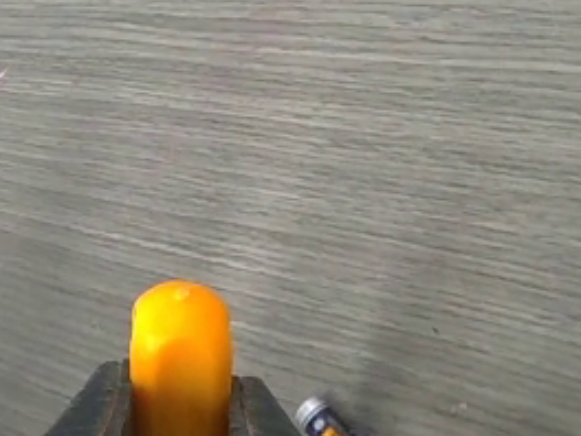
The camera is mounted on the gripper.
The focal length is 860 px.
Depth of the point at <16, 252> from the viewer? No need to be exact.
~297mm
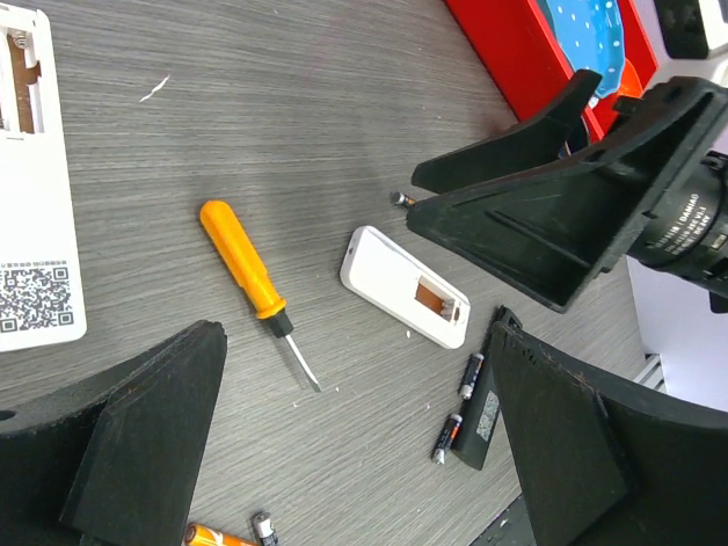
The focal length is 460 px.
Depth of the point at <523, 473> from the viewer? No need to be exact.
~120mm
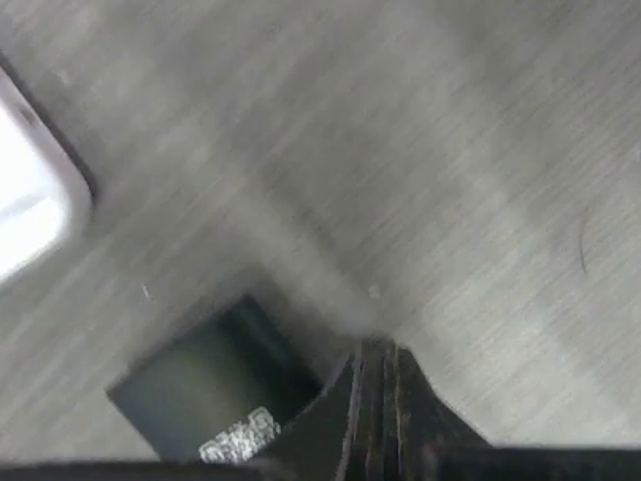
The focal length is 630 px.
Depth of the point at <341, 148> from the viewer? No need to be exact.
~145mm
